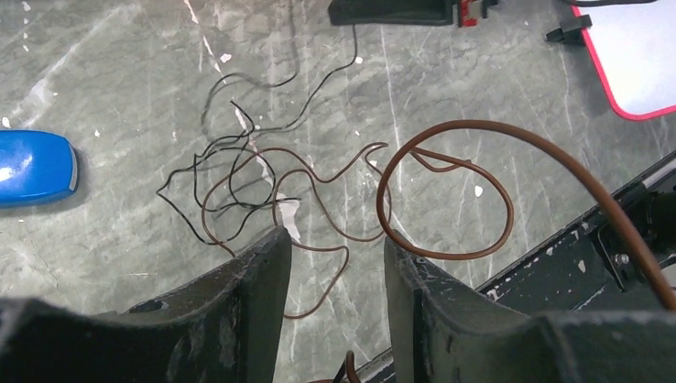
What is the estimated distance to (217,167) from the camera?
28.7 cm

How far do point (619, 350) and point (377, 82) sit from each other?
1.099ft

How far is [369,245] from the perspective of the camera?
1.025 feet

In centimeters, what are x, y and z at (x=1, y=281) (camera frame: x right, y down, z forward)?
(-19.4, 5.2, 23.4)

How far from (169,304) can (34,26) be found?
0.287 meters

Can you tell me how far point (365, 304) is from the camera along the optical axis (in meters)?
0.301

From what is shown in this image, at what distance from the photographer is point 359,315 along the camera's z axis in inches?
11.72

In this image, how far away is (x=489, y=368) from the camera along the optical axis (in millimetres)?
43

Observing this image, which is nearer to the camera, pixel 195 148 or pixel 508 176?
pixel 195 148

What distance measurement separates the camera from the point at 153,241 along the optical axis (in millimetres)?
263

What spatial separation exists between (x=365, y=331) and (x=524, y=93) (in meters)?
0.292

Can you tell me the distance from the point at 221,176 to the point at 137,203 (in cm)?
5.6

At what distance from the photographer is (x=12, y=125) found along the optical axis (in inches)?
9.91

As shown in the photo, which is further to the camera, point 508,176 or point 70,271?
point 508,176

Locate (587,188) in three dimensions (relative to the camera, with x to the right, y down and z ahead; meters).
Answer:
(0.262, -0.003, 0.401)

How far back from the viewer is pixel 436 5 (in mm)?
222

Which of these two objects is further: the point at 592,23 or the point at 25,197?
the point at 592,23

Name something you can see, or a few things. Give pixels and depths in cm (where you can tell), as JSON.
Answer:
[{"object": "blue block", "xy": [21, 166], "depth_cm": 23.0}, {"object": "brown cable", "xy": [464, 125]}]
